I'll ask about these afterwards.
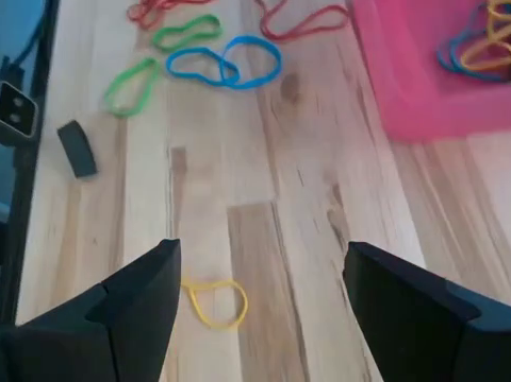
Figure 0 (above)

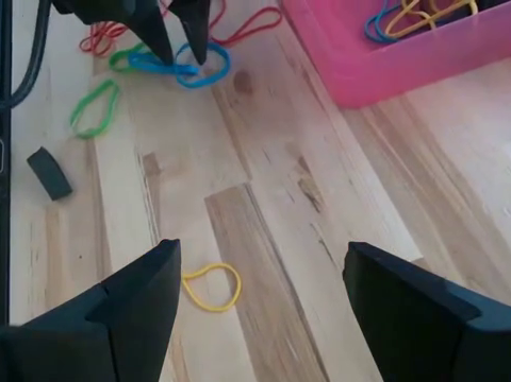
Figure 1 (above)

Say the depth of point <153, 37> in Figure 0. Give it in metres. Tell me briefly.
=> Maybe 0.355 m.
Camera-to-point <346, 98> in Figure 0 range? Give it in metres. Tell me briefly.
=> It's about 0.294 m away.
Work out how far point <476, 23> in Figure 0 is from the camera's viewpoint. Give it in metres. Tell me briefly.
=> 0.300 m, roughly.
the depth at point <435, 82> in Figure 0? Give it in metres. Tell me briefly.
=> It's about 0.286 m away.
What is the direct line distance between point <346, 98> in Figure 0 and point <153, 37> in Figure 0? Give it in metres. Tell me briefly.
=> My estimate is 0.209 m.
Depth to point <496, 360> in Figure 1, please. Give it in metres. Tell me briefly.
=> I'd estimate 0.054 m.
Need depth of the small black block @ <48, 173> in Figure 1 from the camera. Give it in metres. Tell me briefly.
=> Depth: 0.301 m.
